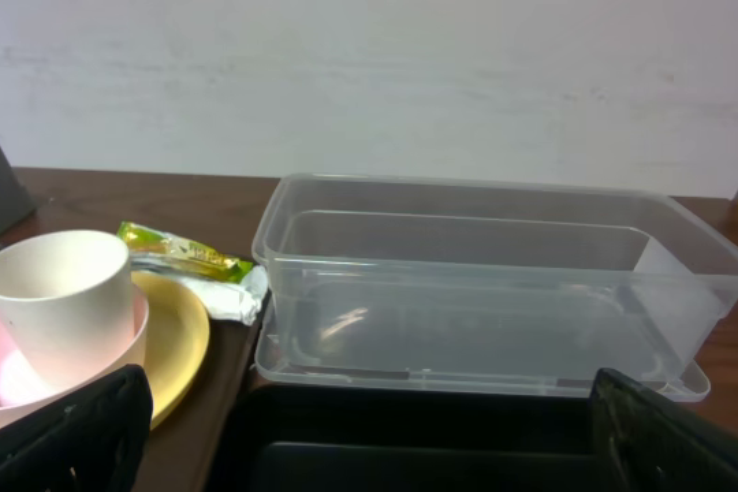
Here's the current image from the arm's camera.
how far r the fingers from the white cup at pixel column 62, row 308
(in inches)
around 8.4 in
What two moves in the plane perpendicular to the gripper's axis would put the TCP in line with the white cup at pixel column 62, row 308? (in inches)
6.4 in left / 2.3 in down
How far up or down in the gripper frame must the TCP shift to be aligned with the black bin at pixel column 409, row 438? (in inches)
6.0 in down
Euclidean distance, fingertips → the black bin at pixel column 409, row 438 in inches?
around 8.0 in
